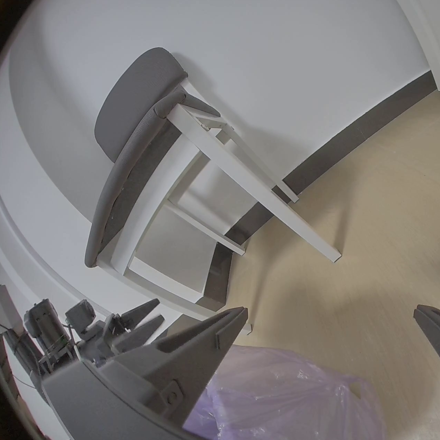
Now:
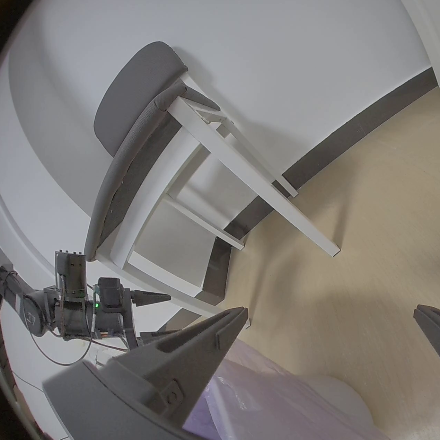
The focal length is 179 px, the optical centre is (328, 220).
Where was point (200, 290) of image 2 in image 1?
[201, 296]
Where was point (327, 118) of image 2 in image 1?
[326, 123]
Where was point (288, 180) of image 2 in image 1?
[289, 185]
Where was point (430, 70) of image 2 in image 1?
[429, 73]
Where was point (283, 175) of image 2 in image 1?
[284, 180]
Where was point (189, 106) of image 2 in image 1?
[188, 113]
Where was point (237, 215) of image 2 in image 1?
[238, 221]
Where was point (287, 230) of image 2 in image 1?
[288, 236]
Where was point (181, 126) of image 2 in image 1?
[180, 133]
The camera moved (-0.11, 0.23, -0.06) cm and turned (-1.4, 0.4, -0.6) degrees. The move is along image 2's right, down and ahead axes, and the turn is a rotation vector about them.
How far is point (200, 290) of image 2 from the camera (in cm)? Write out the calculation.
Same point in image 1: (201, 296)
Lens distortion: too large to triangulate
Estimated depth ≈ 53.2 cm
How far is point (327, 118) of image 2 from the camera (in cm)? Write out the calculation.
Same point in image 1: (326, 123)
Lens distortion: too large to triangulate
Estimated depth ≈ 61.3 cm
